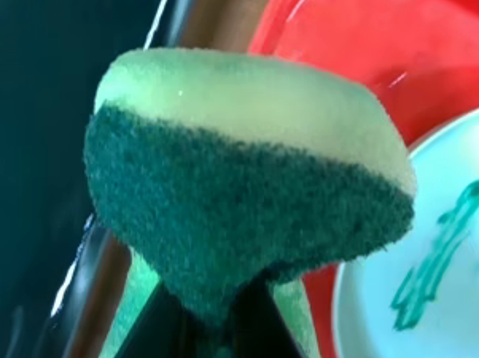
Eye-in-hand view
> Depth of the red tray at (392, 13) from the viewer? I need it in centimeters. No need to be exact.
22 cm.
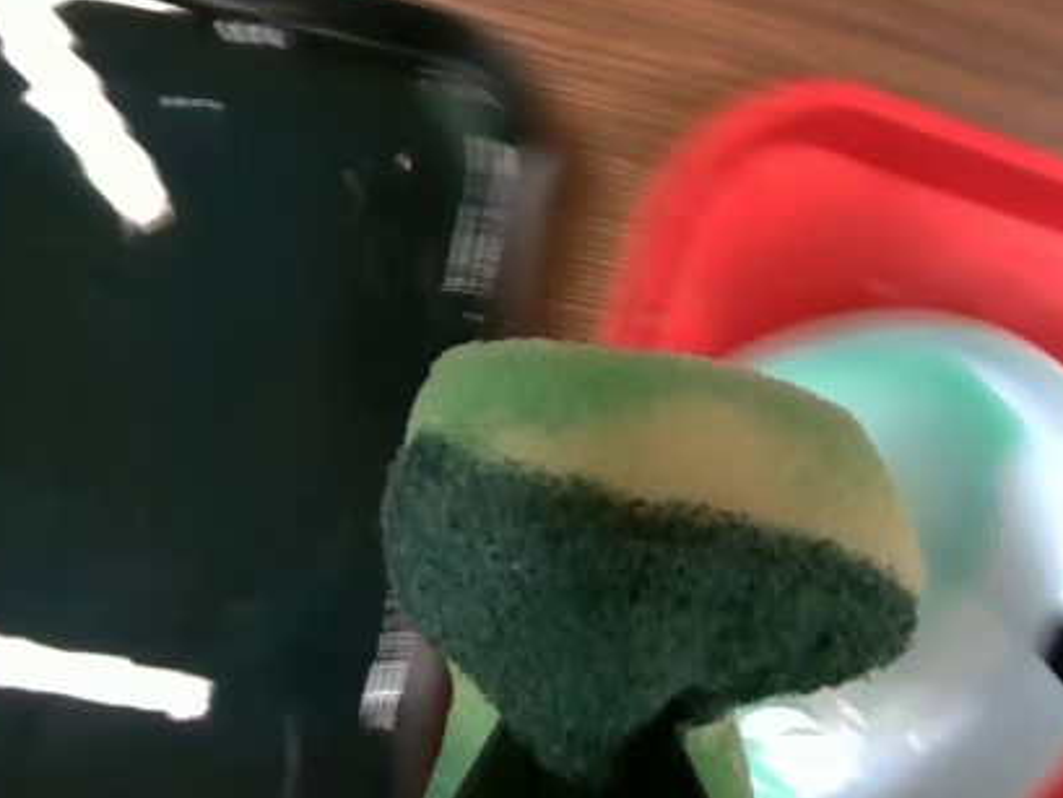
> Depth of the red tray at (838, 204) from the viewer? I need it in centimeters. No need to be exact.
23 cm.
